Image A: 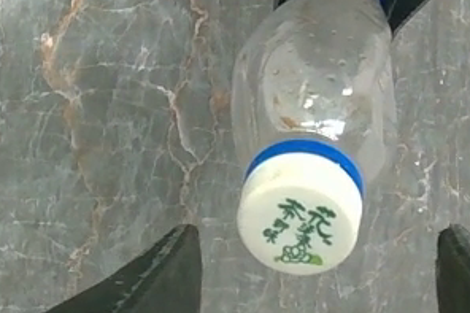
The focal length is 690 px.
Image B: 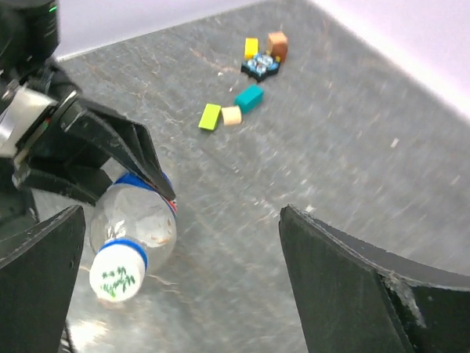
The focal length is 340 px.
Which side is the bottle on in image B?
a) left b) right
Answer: a)
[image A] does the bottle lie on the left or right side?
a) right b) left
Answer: a)
